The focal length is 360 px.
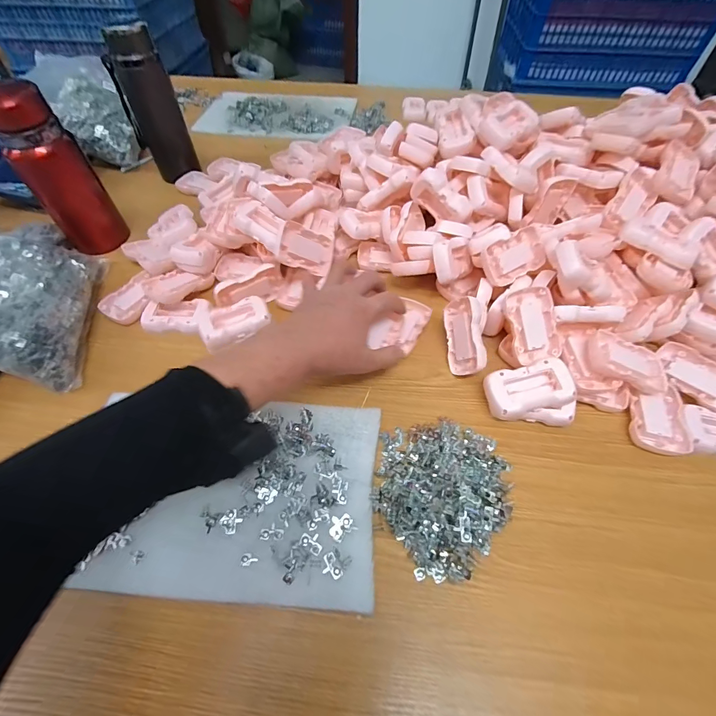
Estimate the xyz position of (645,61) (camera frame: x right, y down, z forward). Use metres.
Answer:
(1.481, -1.524, 1.874)

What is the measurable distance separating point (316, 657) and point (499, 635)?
150mm

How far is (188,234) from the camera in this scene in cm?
53.5

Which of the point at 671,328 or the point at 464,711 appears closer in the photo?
the point at 464,711

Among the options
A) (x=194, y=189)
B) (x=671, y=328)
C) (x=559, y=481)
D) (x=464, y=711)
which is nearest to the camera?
(x=464, y=711)

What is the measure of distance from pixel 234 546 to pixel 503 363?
35.8cm

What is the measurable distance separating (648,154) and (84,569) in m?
0.858

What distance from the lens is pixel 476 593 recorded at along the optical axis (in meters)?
0.313

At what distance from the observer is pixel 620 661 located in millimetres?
313

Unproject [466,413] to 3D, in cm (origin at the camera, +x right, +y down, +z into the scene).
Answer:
(12.3, 6.3, 41.4)

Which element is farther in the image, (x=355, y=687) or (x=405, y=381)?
(x=405, y=381)

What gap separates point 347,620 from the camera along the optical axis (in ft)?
0.989

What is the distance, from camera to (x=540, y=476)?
380mm

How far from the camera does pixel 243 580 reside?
31.4 cm

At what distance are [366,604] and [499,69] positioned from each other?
2.907 metres

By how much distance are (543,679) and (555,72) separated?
2620mm

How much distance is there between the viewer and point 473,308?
16.17 inches

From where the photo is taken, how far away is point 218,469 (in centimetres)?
30.4

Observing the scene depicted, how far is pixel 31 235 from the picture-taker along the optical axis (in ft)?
1.772

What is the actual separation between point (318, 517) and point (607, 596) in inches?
10.57

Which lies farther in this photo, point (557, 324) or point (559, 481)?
point (557, 324)

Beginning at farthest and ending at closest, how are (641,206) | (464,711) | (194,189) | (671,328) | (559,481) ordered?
(194,189)
(641,206)
(671,328)
(559,481)
(464,711)

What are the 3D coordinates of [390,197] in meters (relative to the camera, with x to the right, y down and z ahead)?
(0.049, -0.239, 0.541)
